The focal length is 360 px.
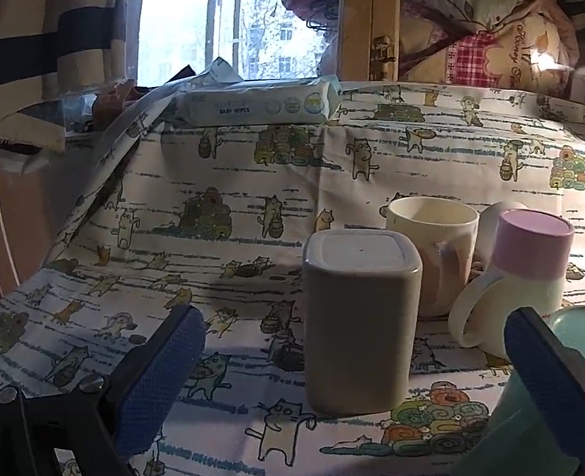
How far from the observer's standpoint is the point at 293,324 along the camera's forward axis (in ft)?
0.99

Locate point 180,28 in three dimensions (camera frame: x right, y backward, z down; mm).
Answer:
(-655, -1623, -1099)

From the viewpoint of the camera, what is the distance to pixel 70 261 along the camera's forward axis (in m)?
0.41

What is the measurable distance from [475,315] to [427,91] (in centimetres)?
40.5

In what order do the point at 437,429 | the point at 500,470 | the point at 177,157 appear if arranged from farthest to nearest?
the point at 177,157 → the point at 437,429 → the point at 500,470

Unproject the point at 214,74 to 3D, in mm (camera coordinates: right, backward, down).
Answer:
(-131, -509, -250)

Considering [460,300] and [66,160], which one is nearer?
[460,300]

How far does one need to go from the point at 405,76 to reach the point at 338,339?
50.8 cm

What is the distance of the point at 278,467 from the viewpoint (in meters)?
0.17

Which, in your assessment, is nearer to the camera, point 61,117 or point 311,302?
point 311,302

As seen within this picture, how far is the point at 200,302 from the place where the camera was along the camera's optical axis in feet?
1.12

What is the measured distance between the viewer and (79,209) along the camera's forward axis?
41.9cm

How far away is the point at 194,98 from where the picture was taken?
433 mm

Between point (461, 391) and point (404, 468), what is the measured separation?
7.7cm

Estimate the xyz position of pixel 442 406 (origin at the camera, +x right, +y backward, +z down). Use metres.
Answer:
(0.093, -0.201, 0.114)

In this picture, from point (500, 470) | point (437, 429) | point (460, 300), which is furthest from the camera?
point (460, 300)

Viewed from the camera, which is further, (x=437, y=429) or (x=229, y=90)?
(x=229, y=90)

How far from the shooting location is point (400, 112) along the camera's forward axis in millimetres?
485

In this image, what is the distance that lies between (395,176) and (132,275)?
33.8 centimetres

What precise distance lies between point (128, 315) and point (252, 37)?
168.3 cm

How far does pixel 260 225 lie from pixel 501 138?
330mm

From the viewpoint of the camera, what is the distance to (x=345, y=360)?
192 mm

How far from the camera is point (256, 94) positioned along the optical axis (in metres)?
0.41
